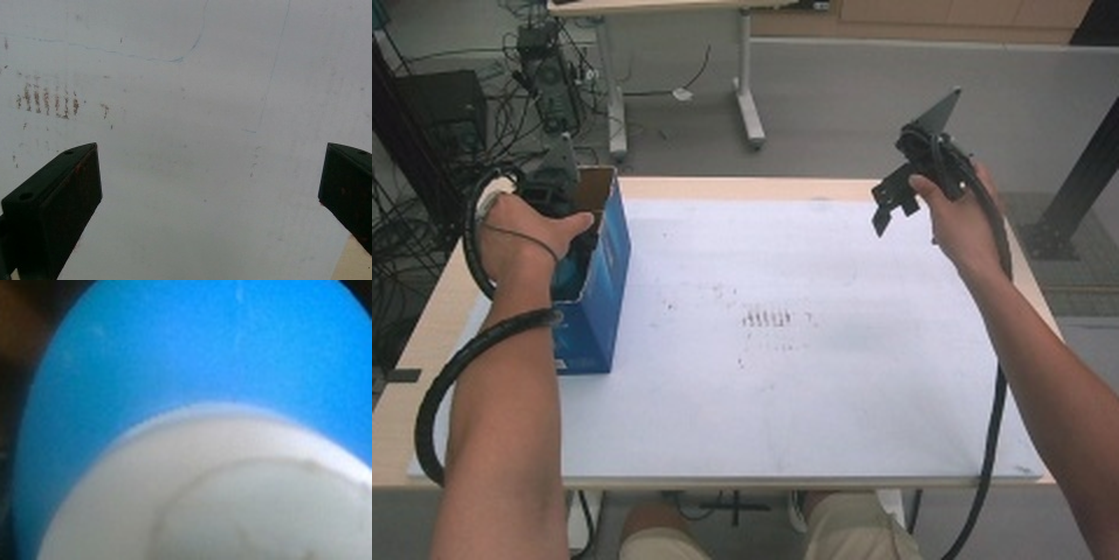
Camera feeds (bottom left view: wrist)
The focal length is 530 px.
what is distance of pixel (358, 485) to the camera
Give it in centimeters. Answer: 5.8 centimeters.
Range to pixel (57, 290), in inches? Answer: 9.1 inches.
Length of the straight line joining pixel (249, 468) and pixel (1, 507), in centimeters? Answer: 4.1 centimeters.
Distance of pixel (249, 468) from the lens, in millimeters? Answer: 57 millimeters.
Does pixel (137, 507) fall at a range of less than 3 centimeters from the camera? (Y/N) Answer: N.
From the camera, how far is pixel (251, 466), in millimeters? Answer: 57 millimeters.
